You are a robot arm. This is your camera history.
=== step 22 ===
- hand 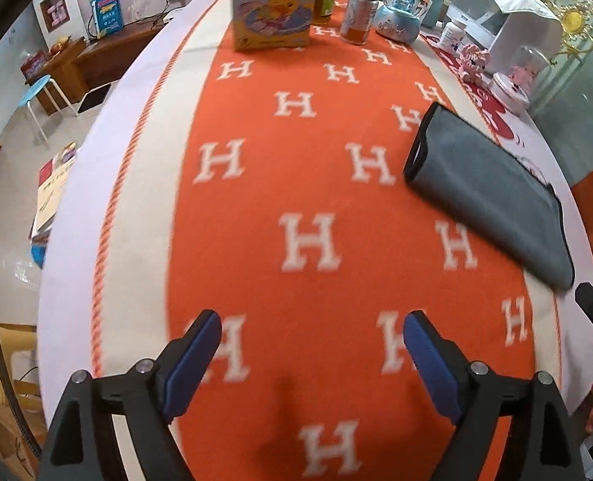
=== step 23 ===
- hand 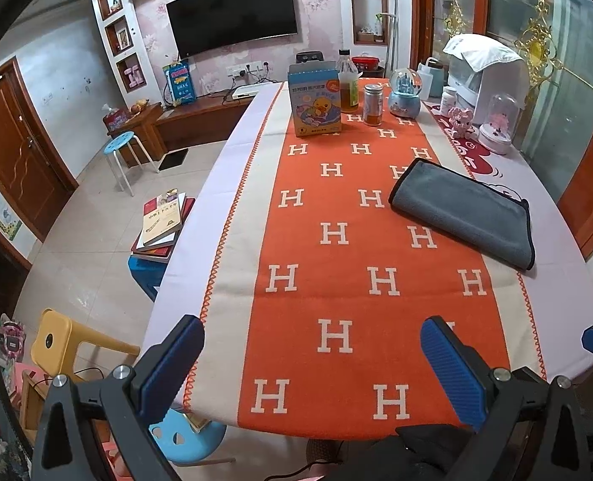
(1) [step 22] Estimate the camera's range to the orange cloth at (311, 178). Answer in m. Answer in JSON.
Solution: {"answer_m": 0.236}
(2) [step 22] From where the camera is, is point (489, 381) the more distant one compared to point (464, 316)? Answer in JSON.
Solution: {"answer": false}
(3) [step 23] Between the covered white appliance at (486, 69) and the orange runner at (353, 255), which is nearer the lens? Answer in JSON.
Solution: {"answer": "orange runner"}
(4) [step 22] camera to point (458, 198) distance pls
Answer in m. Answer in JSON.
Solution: {"answer_m": 0.217}
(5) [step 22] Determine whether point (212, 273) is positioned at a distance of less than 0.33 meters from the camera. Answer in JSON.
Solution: {"answer": true}
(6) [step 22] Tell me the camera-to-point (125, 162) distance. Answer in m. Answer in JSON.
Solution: {"answer_m": 0.231}
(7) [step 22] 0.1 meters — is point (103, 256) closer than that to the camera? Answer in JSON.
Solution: {"answer": false}
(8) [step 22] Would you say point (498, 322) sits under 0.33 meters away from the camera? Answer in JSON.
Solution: {"answer": true}
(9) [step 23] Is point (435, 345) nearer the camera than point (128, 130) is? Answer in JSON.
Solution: {"answer": true}
